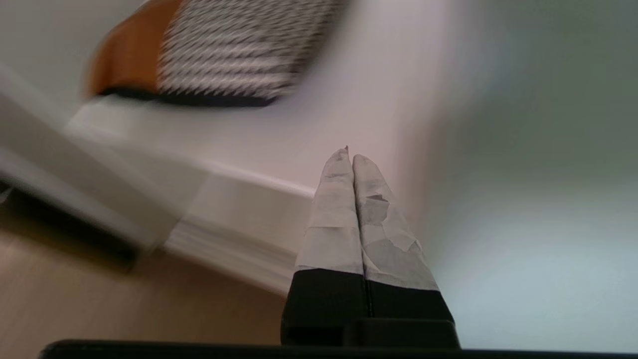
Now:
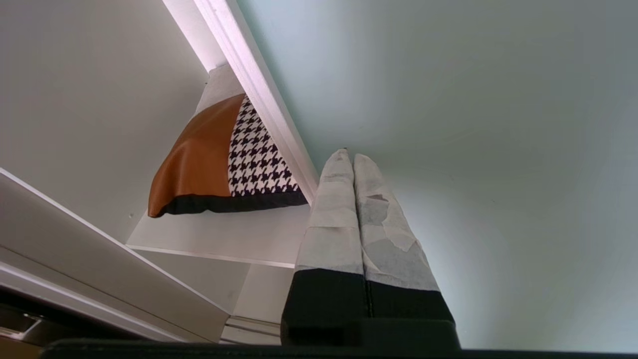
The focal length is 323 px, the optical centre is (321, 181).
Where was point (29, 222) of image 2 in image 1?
out of view
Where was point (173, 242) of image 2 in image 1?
[114, 129]
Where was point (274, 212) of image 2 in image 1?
[215, 116]
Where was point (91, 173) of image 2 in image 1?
[30, 40]
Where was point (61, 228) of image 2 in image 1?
out of view
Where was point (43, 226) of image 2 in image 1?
out of view
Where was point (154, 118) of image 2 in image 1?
out of view
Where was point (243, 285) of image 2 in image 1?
[199, 192]
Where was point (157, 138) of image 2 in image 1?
[113, 20]
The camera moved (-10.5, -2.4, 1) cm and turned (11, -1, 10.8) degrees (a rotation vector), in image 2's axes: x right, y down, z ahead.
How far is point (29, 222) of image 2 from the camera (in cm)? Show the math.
In image 1: out of view, so can't triangulate
Depth by eye: about 52.9 cm
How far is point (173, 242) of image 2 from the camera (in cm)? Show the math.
In image 1: (114, 129)
Lens distortion: small
Without the rotation = (114, 129) rotated by (-11, 1, -10.8) degrees = (122, 230)
Disparity in x = 122 - 173 = -51 px
Pixels from centre = 122 - 321 = -199 px
Depth = (focal length * move right - pixels from centre * move ahead) / disparity = (323 * (-10.5) - (-199) * 1) / (-51) = (-3391.5 - (-199)) / (-51) = -3192.5 / (-51) = 62.6 cm
